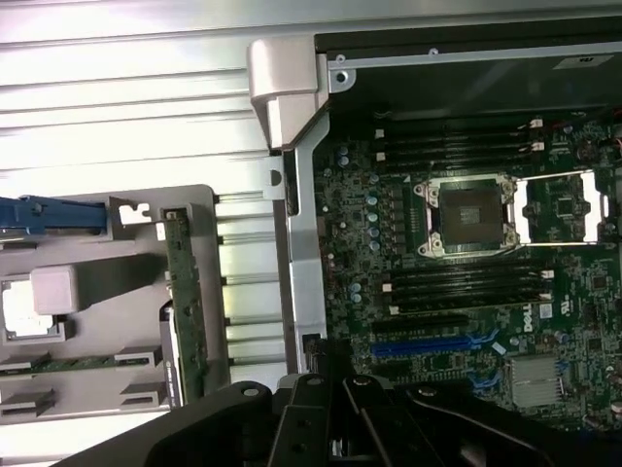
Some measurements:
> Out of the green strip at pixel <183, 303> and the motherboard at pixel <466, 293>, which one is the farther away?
motherboard
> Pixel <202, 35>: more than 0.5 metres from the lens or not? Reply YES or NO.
NO
